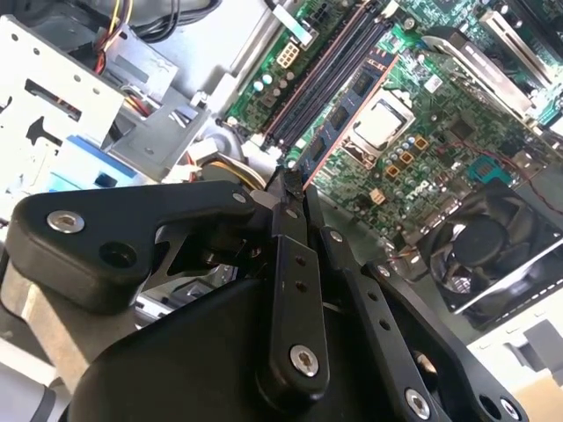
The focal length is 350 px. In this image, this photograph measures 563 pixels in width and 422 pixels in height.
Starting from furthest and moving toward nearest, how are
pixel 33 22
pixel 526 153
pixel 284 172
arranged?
pixel 526 153, pixel 33 22, pixel 284 172

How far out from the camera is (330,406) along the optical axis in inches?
2.53

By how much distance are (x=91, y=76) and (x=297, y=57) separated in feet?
0.579

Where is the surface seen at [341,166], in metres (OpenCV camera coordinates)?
(0.062, -0.044, 0.352)

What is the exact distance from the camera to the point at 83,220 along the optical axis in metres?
0.072

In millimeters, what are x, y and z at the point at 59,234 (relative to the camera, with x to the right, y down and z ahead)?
(-42, 5, 66)

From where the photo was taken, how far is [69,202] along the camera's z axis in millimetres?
74

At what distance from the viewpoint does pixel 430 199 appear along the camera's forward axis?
14.50 inches

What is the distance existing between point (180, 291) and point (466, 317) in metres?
0.220

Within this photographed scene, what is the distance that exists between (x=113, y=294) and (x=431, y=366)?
0.259 ft

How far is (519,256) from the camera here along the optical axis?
0.242 meters

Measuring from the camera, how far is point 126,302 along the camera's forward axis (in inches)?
2.71

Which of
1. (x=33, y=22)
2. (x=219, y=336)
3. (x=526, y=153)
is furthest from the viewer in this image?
(x=526, y=153)

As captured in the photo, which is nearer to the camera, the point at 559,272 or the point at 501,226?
the point at 559,272

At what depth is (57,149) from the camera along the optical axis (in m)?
0.195

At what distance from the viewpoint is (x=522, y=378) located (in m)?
0.530

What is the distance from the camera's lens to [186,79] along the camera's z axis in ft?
1.075

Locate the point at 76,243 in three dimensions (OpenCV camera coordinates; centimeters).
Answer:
(-3.9, 0.6, 6.6)

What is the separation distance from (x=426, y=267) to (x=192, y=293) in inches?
8.81

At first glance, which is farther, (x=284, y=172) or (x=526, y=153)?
(x=526, y=153)

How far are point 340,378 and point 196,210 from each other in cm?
5.5

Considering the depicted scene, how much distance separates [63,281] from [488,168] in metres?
0.362

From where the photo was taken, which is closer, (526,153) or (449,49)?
(449,49)
